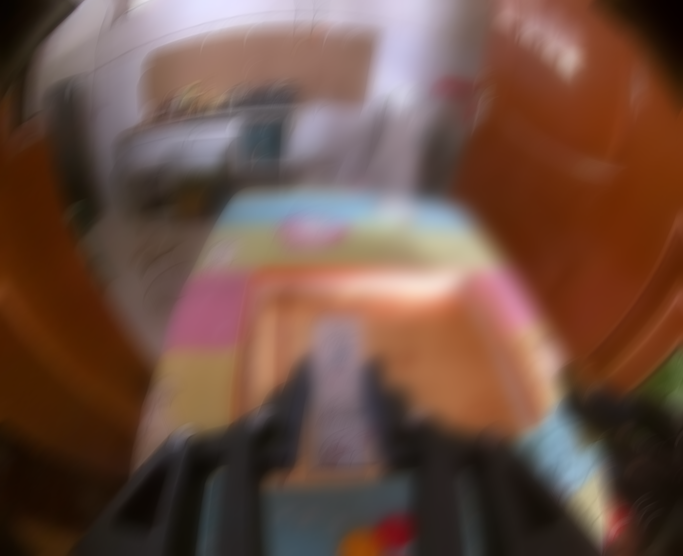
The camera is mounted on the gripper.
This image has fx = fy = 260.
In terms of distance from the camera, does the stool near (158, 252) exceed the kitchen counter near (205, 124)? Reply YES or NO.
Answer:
NO.
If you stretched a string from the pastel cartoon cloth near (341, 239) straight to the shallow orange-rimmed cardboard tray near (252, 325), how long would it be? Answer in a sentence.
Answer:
The straight-line distance between the pastel cartoon cloth near (341, 239) and the shallow orange-rimmed cardboard tray near (252, 325) is 21.6 cm.
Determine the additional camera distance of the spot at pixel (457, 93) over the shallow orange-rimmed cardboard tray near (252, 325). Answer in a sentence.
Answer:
The front-to-back separation from the shallow orange-rimmed cardboard tray near (252, 325) back to the spot at pixel (457, 93) is 78.0 cm.
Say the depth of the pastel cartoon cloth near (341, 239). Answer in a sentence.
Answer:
In camera coordinates, the pastel cartoon cloth near (341, 239) has a depth of 41.8 cm.
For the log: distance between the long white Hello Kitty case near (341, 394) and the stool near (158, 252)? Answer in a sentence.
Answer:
The segment joining the long white Hello Kitty case near (341, 394) and the stool near (158, 252) has a length of 116.5 cm.
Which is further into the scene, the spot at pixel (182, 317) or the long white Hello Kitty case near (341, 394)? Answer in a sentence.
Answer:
Of the spot at pixel (182, 317) and the long white Hello Kitty case near (341, 394), the one sitting further away is the spot at pixel (182, 317).
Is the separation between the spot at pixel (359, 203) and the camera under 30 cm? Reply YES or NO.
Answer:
NO.
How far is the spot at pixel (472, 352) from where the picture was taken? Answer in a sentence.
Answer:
In this image, the depth of the spot at pixel (472, 352) is roughly 27.8 cm.
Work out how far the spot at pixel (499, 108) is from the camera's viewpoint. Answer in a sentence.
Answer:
Along the camera's viewing axis, the spot at pixel (499, 108) is 58.5 cm out.
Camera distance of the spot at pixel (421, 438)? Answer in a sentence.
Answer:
The distance between the camera and the spot at pixel (421, 438) comes out to 6.9 cm.
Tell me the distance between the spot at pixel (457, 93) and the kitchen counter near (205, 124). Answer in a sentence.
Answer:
In the real scene, the spot at pixel (457, 93) and the kitchen counter near (205, 124) are separated by 146.7 cm, point to point.
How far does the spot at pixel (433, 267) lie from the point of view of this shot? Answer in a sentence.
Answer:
The spot at pixel (433, 267) is at a depth of 39.4 cm.
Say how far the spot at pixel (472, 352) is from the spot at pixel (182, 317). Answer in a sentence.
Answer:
The estimated distance from the spot at pixel (182, 317) to the spot at pixel (472, 352) is 34.6 cm.
